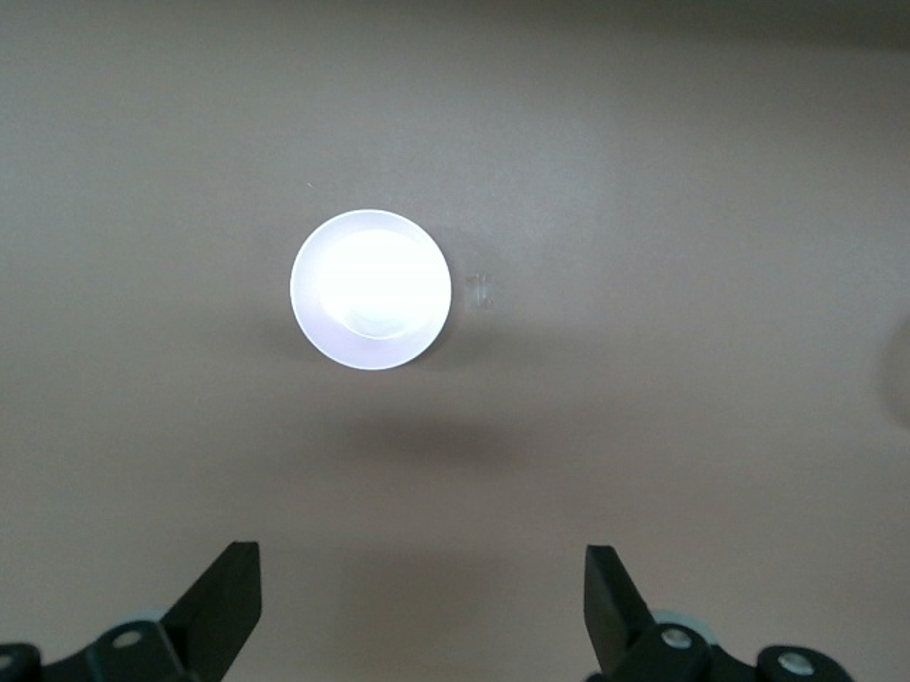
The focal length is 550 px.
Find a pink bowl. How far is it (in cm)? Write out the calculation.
Position in the image: (371, 291)
Edges: (297, 253), (444, 326)
Size in pixels = √((444 − 297)² + (326 − 253)²) = 164 px
True size ≈ 12.7 cm
Depth = focal length × true size ÷ size in pixels = 550 × 12.7 ÷ 164 = 42.6 cm
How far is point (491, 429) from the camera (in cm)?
47.5
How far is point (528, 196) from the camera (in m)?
0.443
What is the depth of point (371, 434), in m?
0.474
